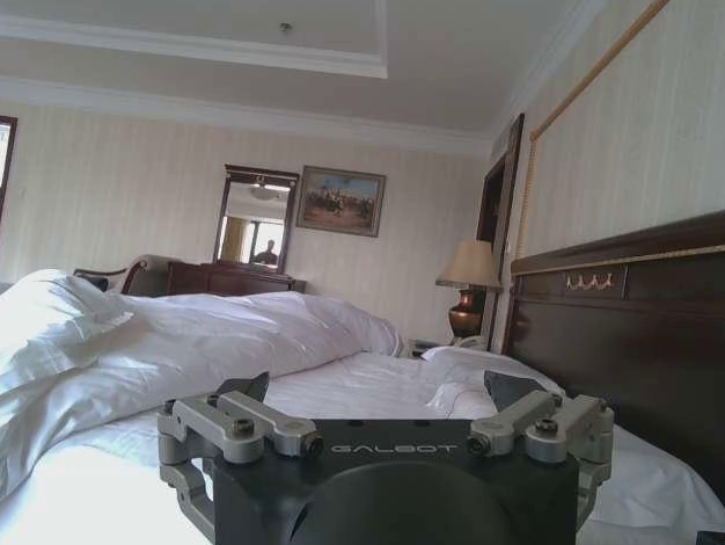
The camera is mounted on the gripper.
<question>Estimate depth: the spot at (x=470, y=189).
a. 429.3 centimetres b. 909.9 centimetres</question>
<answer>a.</answer>
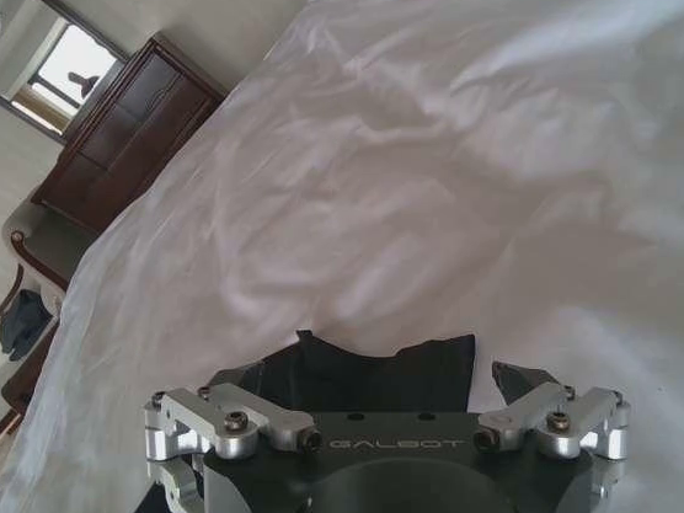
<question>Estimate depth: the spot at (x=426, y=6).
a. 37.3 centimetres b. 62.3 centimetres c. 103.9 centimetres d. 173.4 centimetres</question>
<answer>b.</answer>
